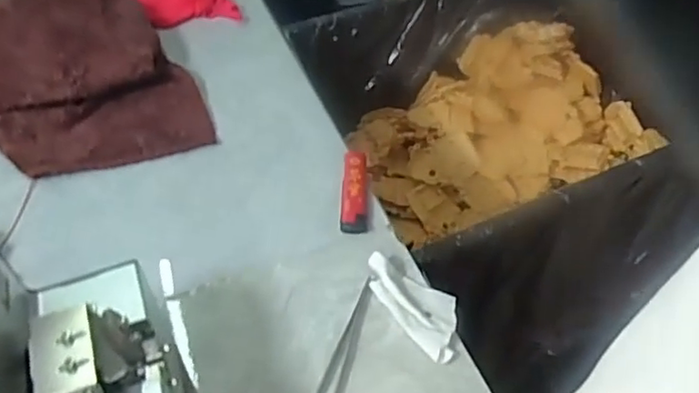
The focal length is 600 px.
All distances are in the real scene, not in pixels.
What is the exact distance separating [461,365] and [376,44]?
0.590 metres

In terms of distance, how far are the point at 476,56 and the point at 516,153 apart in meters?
0.178

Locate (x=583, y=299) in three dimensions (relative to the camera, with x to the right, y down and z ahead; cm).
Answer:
(30.3, 13.4, 77.2)

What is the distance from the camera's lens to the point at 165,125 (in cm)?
52.6

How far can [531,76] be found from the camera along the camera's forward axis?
886mm

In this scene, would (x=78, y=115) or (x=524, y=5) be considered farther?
(x=524, y=5)

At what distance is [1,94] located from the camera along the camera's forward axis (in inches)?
20.09

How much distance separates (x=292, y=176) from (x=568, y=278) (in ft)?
1.310

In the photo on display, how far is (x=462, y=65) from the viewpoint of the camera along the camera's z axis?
0.939 meters

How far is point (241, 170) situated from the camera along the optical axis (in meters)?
0.493

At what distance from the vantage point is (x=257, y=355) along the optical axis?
0.382 meters

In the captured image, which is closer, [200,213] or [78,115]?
[200,213]

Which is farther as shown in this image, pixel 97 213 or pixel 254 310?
pixel 97 213

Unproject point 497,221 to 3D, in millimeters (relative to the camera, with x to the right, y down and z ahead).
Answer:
(135, 23, 544)

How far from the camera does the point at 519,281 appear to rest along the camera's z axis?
2.090 feet

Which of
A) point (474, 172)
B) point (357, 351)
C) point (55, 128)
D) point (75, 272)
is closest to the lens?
point (357, 351)

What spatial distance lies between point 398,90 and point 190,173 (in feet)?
1.582

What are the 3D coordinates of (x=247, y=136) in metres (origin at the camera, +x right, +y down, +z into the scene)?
(-0.088, -0.052, 0.519)

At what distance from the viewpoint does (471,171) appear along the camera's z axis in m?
0.843

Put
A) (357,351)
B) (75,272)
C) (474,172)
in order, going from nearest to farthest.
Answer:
(357,351) < (75,272) < (474,172)

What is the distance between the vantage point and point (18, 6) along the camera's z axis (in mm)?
531

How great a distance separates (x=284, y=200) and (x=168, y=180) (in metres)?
0.099

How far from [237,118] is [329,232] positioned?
0.159 m
